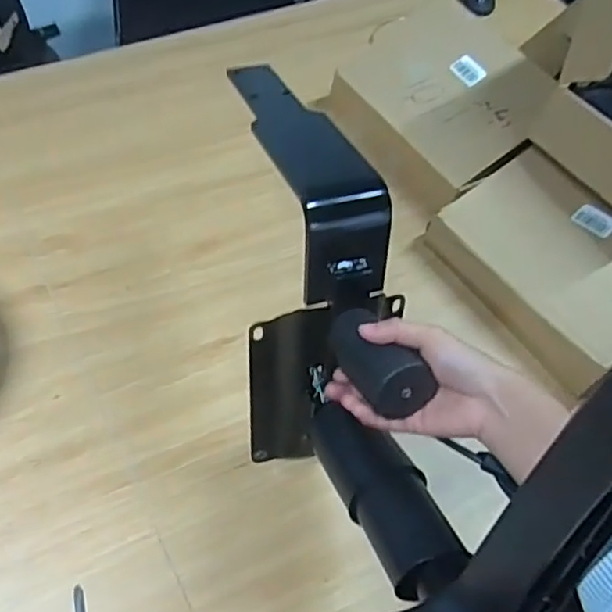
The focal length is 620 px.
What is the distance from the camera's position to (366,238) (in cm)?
56.3

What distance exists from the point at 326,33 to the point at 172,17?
1248 millimetres

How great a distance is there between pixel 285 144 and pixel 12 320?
1.396ft

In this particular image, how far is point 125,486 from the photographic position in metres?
0.673

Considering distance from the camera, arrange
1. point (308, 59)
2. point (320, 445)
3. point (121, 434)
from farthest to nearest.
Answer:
point (308, 59) → point (121, 434) → point (320, 445)

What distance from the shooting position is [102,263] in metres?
0.859

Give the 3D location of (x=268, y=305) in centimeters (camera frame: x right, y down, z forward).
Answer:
(-5.7, 0.4, 84.0)

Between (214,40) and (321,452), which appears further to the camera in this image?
(214,40)

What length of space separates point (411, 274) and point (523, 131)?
0.820ft

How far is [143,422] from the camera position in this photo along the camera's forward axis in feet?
2.366

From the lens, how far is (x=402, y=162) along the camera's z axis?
0.990 metres

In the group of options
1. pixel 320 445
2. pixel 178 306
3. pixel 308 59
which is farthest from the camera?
pixel 308 59

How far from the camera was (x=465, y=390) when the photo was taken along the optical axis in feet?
1.597

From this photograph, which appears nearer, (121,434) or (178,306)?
(121,434)

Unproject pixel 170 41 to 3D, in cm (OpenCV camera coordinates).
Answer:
(-25.0, -45.6, 113.0)

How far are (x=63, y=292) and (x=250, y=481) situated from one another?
1.202 feet

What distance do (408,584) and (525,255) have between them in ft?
1.727

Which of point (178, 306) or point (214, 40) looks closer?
point (178, 306)

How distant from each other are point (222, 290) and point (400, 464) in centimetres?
38.9

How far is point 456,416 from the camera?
0.492 meters

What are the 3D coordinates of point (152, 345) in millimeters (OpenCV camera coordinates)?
(-205, 55, 788)

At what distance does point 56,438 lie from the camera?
0.686 meters

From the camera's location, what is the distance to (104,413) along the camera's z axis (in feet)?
2.356
